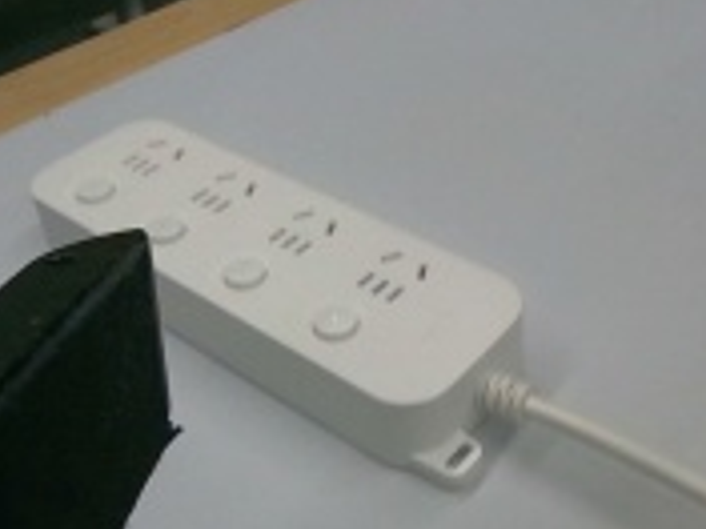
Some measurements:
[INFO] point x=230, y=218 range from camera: 329 mm
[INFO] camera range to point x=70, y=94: 515 mm
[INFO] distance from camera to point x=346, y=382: 263 mm
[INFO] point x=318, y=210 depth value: 330 mm
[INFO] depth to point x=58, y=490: 81 mm
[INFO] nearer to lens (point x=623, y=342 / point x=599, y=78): point x=623, y=342
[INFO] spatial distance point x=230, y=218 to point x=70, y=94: 232 mm
